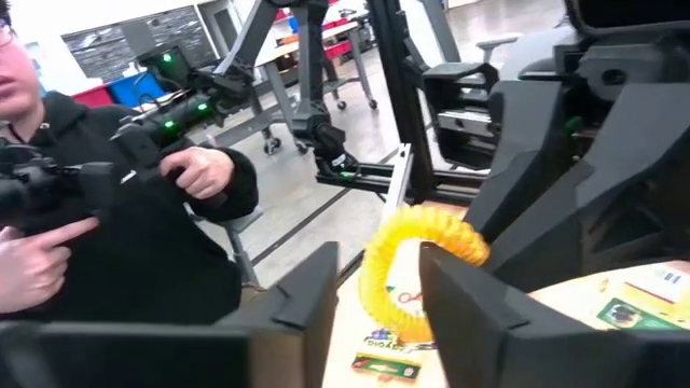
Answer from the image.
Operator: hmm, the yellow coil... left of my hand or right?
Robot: Easy: right.
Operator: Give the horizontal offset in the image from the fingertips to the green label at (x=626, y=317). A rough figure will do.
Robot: My estimate is 24 centimetres to the right.
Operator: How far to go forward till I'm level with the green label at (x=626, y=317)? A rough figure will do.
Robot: About 16 centimetres along the axis.
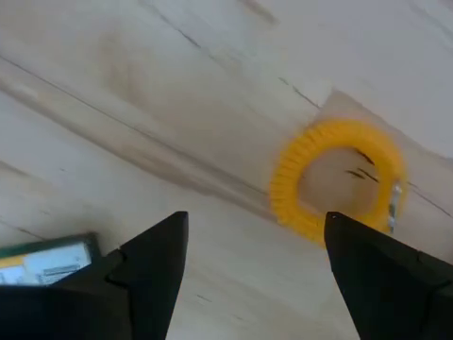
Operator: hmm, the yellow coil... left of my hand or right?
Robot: Easy: right.
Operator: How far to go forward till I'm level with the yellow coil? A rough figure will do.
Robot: About 2 centimetres along the axis.
